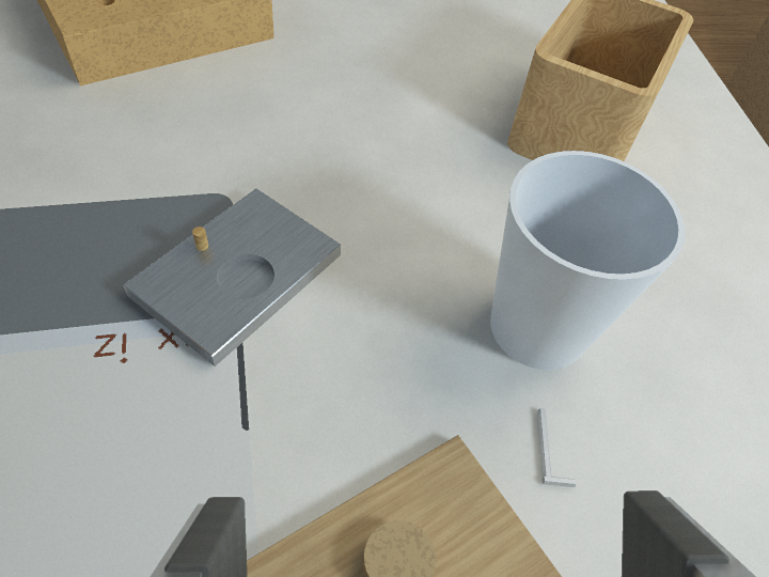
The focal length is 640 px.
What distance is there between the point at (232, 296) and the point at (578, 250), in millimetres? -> 206 mm
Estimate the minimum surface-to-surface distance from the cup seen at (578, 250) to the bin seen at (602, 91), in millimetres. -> 101 mm
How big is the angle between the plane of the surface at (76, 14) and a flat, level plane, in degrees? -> 0 deg
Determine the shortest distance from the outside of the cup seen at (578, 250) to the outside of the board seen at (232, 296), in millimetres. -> 100 mm
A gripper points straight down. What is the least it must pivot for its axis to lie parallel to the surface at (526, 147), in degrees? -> 0 deg
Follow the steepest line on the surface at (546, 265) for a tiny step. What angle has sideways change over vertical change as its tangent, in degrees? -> 7 deg
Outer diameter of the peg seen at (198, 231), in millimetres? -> 8 mm
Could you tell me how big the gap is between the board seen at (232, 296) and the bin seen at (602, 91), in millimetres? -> 169 mm
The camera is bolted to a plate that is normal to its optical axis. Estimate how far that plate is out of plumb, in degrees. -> 53 deg
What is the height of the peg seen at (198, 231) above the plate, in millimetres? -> 13 mm
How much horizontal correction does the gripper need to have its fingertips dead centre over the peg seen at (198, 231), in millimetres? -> 243 mm
